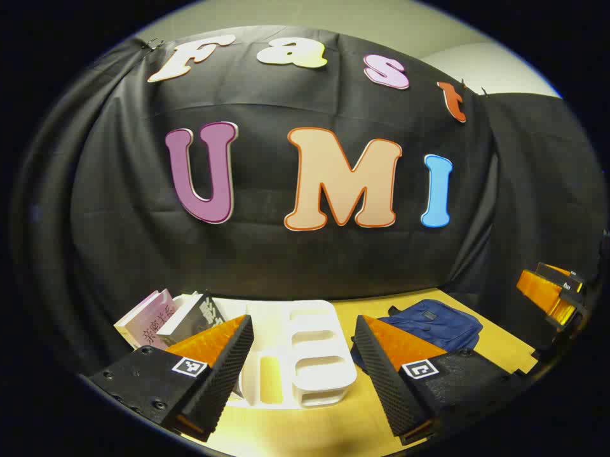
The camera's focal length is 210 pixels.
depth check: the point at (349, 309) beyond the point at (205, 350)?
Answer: Yes.
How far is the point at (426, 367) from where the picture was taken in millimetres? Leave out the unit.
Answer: 57
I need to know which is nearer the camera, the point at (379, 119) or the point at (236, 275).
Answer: point at (379, 119)
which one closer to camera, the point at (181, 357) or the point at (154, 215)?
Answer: point at (181, 357)
